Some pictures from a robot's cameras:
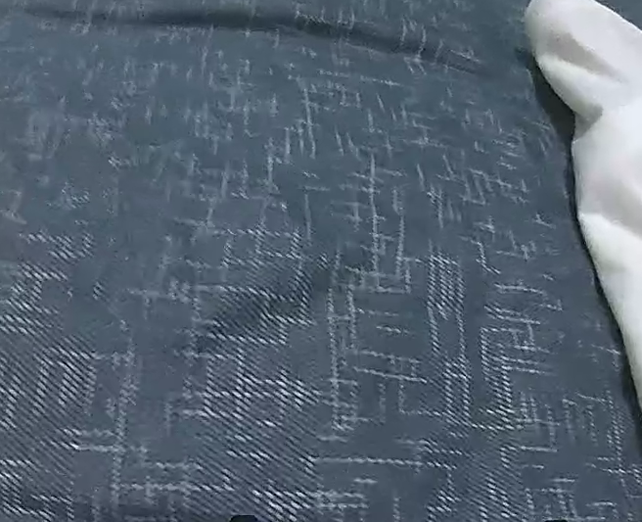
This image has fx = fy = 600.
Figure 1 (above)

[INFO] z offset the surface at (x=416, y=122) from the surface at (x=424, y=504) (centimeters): 9
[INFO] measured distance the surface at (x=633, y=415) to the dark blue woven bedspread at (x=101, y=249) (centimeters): 18
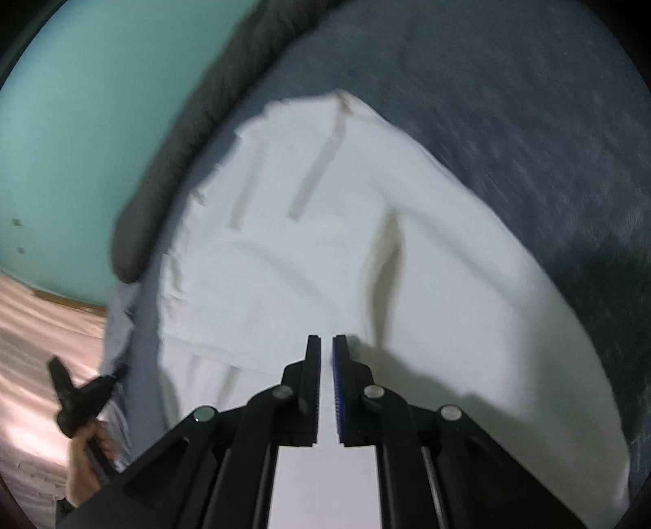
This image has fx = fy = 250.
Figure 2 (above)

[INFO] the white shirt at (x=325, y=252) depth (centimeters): 18
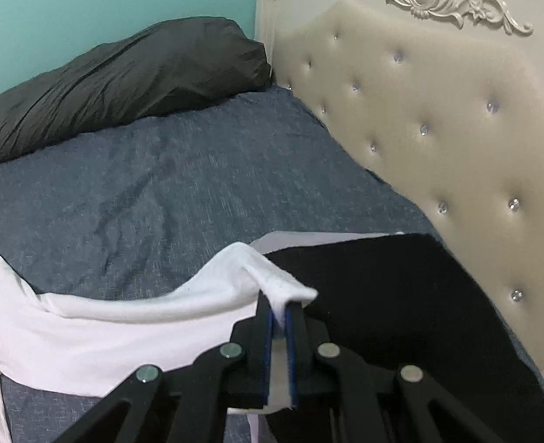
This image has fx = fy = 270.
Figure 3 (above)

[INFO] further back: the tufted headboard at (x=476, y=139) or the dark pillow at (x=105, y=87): dark pillow
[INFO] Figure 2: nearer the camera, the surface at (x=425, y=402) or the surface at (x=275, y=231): surface at (x=425, y=402)
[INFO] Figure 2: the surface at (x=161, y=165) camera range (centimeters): 74
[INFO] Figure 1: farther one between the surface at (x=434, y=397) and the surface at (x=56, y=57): surface at (x=56, y=57)
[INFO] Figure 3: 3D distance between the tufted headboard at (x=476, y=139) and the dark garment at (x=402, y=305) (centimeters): 28
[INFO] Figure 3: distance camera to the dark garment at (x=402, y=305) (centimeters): 18
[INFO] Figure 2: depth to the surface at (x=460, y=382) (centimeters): 10
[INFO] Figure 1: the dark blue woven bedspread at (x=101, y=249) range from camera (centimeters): 17
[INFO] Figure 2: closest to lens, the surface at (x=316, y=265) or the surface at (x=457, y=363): surface at (x=457, y=363)
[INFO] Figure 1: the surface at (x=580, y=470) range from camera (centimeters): 17
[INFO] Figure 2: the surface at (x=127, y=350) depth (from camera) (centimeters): 90
